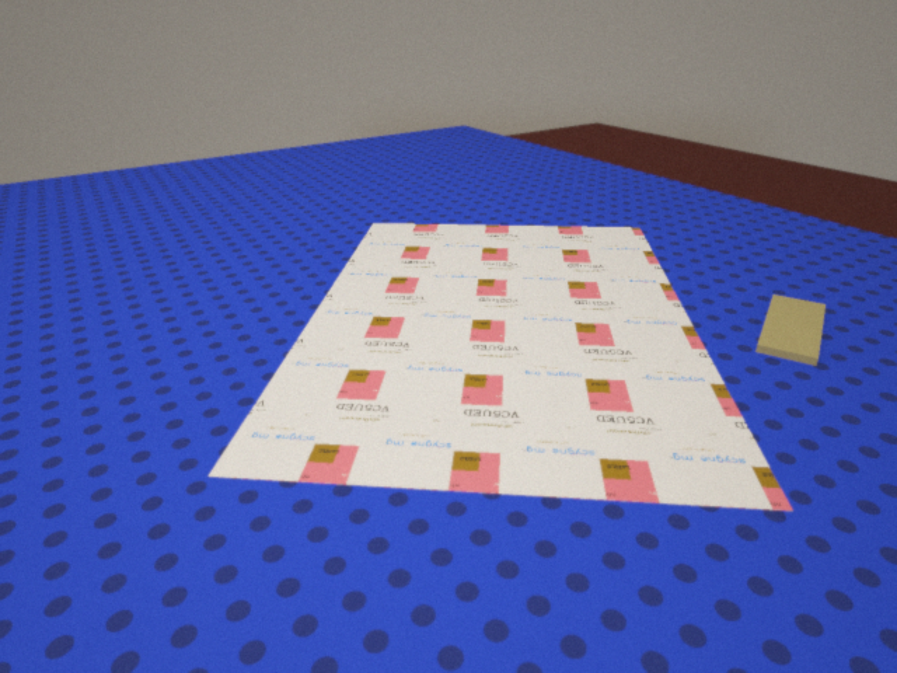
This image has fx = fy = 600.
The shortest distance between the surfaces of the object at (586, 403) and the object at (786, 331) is 2.4 centimeters.
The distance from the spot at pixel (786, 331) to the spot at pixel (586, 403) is 12.6 centimeters.
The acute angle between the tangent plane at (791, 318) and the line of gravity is 90 degrees.
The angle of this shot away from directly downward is 61 degrees.
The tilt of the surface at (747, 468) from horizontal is 0 degrees.
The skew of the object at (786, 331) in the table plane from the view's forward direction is 32 degrees.
